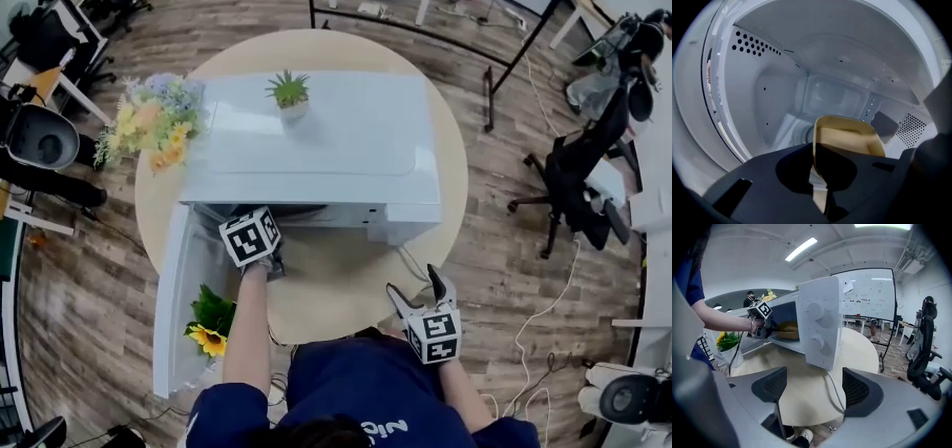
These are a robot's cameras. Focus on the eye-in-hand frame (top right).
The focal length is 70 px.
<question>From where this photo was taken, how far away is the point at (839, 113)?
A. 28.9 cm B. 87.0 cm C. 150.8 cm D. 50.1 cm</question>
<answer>A.</answer>
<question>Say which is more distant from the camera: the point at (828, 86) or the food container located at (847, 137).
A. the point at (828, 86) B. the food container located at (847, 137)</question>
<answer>A.</answer>
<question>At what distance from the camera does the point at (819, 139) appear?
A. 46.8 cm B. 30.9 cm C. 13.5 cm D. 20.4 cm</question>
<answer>C.</answer>
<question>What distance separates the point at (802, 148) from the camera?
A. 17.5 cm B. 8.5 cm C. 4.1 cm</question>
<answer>B.</answer>
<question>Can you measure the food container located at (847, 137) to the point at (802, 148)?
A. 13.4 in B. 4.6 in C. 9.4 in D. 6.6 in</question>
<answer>B.</answer>
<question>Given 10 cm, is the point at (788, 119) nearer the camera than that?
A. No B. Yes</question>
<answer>A.</answer>
